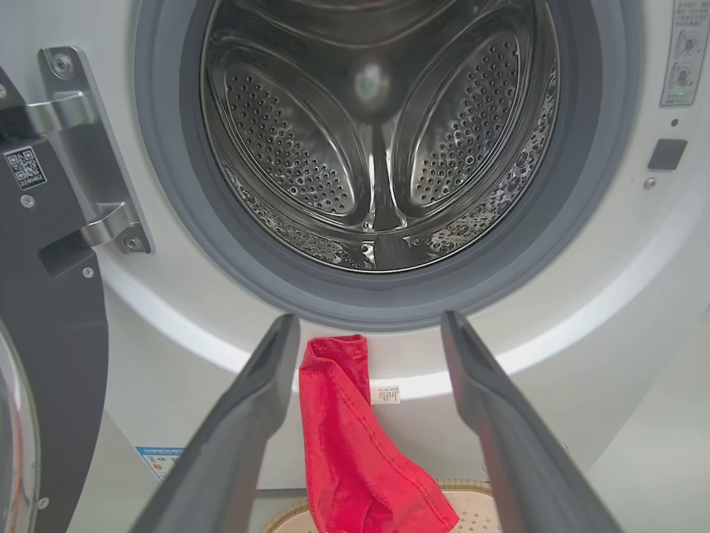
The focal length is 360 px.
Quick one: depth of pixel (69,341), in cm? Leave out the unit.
21.8
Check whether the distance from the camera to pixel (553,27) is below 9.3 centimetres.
No
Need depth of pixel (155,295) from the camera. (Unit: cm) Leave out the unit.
27.9
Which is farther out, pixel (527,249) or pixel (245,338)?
pixel (245,338)
